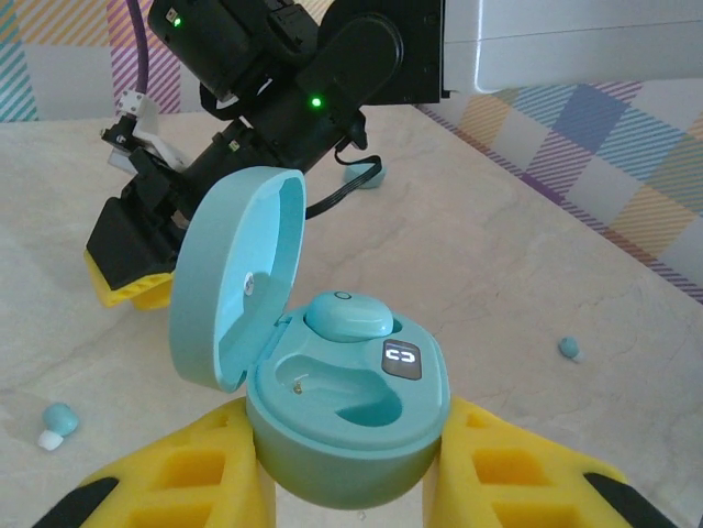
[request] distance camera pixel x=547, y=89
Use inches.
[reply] Its depth is about 29.5 in.
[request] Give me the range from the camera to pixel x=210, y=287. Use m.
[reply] That's 0.062 m.
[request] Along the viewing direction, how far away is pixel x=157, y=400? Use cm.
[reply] Around 29.6 cm.
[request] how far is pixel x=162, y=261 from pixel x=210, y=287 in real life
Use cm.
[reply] Approximately 21.1 cm.
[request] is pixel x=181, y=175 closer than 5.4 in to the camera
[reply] no
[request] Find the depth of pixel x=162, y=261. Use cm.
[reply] About 25.4 cm from the camera.
